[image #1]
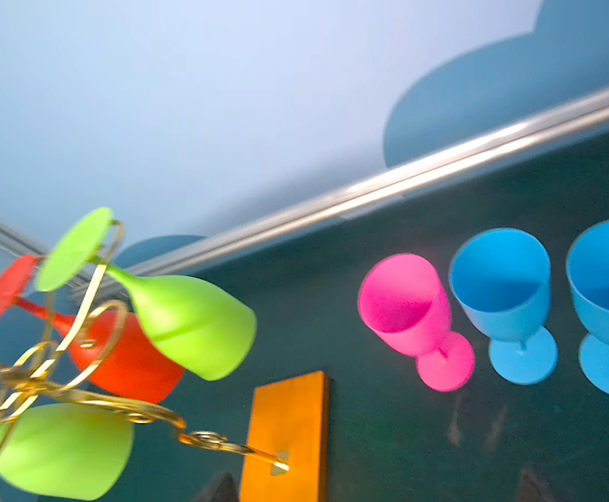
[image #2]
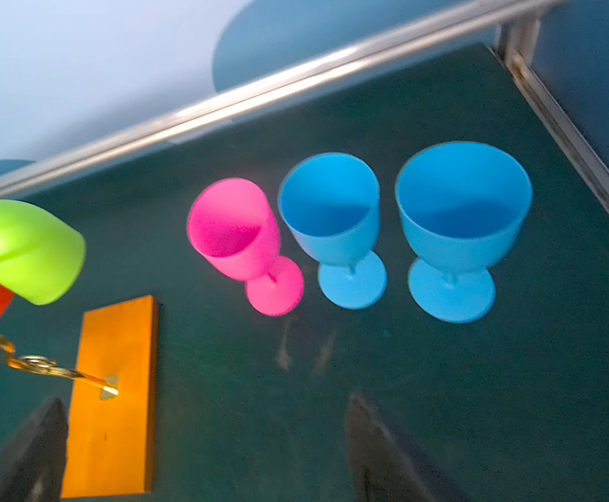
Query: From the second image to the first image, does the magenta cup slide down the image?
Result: yes
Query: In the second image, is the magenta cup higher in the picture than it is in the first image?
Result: yes
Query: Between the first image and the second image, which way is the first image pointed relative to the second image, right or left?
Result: left
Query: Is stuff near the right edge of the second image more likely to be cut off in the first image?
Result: yes
